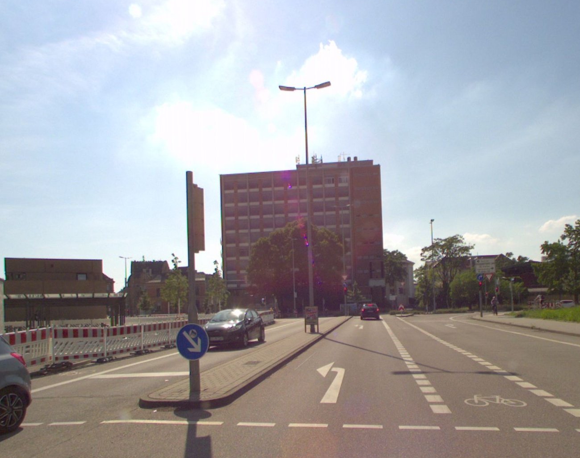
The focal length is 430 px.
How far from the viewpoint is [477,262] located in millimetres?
37563

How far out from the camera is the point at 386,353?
12599 millimetres

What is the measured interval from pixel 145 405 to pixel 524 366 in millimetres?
8271

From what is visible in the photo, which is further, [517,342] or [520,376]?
[517,342]

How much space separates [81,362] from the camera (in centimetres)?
1455

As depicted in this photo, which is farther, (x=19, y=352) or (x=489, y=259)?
(x=489, y=259)

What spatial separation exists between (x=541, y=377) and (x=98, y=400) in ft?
27.2

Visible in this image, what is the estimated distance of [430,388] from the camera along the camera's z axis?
7.04 metres

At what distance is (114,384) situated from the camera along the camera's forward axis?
8966 mm

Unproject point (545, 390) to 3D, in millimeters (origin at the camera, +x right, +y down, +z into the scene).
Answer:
(4341, 2665, 6677)

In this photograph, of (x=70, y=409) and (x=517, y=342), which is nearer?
(x=70, y=409)

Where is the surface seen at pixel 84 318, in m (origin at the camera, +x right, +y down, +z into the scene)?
(-18.75, 8.30, 40.71)

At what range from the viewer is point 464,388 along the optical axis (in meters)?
6.90

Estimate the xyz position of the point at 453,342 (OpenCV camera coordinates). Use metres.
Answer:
(6.38, 4.28, 15.86)

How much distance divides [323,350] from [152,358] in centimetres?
553

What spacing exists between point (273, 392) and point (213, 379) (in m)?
1.24

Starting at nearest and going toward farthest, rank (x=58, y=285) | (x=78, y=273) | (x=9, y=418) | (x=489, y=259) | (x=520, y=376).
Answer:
1. (x=9, y=418)
2. (x=520, y=376)
3. (x=489, y=259)
4. (x=58, y=285)
5. (x=78, y=273)

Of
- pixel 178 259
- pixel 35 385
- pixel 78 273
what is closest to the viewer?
pixel 35 385

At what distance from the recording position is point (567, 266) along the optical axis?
69247 mm

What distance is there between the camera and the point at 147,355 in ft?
48.9

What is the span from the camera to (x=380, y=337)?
18904 millimetres

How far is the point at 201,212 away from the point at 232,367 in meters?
3.71

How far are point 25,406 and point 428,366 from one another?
790 centimetres
